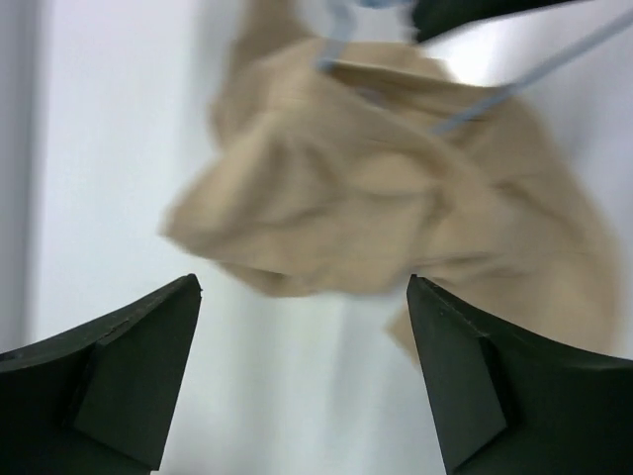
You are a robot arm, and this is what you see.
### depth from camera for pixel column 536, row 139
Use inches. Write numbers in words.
ten inches

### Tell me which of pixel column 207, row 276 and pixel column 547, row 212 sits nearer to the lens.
pixel column 547, row 212

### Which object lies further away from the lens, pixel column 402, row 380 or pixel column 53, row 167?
pixel column 53, row 167

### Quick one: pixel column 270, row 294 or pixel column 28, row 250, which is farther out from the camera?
pixel column 28, row 250

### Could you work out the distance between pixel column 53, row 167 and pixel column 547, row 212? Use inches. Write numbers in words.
twenty-two inches

